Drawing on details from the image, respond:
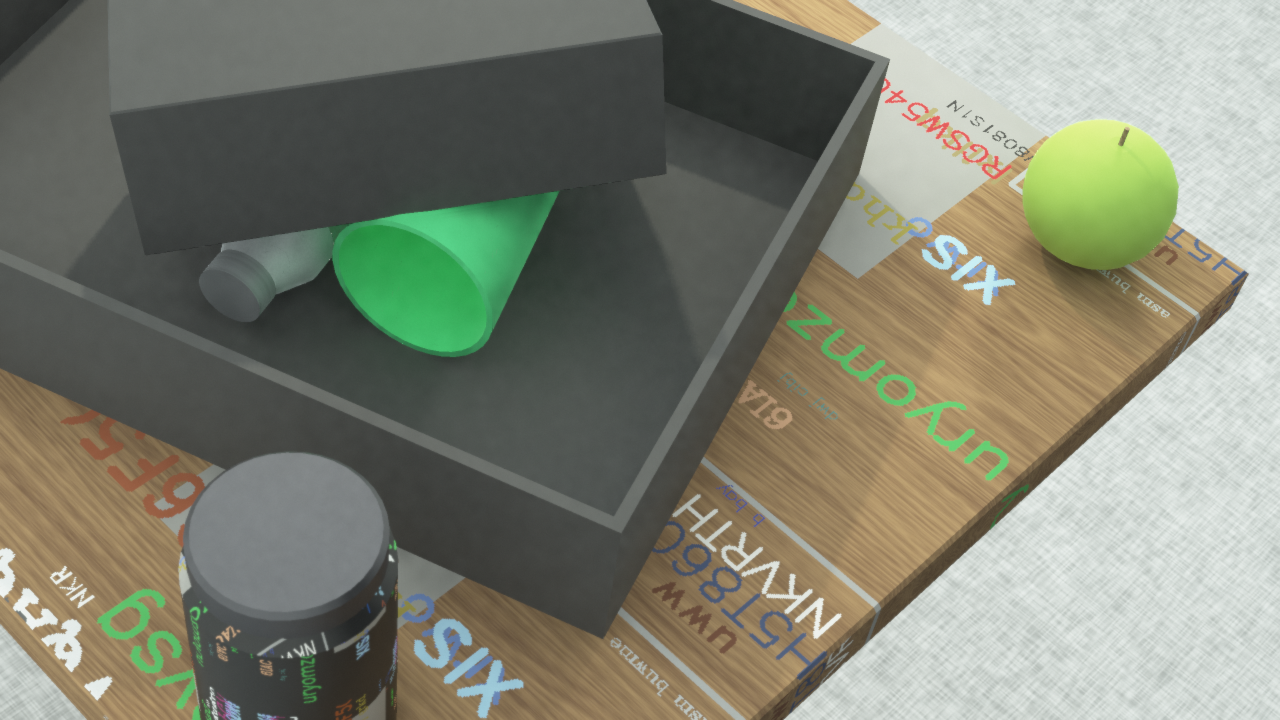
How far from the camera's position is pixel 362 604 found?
24.08 inches

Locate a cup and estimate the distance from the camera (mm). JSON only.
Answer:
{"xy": [430, 280], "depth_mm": 846}

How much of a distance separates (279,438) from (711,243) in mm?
242

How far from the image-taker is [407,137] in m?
0.76

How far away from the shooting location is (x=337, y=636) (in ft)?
2.01

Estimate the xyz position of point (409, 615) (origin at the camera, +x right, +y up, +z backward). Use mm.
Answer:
(-91, -101, -748)

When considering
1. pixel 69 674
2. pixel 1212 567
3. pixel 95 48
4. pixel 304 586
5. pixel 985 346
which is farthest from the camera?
pixel 1212 567

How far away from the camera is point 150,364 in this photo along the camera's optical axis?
2.461ft

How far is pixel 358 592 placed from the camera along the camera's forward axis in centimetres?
60.4

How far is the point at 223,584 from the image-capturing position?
0.60 metres

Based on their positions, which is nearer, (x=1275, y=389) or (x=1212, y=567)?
(x=1212, y=567)

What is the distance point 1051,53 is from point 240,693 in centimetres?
178.8

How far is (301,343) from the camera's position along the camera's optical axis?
32.52 inches

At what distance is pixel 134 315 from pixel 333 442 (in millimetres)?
92

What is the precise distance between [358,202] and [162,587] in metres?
0.17

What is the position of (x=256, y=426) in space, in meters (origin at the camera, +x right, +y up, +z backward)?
(-0.152, -0.026, -0.749)

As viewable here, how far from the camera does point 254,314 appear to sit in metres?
0.81

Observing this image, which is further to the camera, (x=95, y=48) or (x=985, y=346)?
(x=95, y=48)
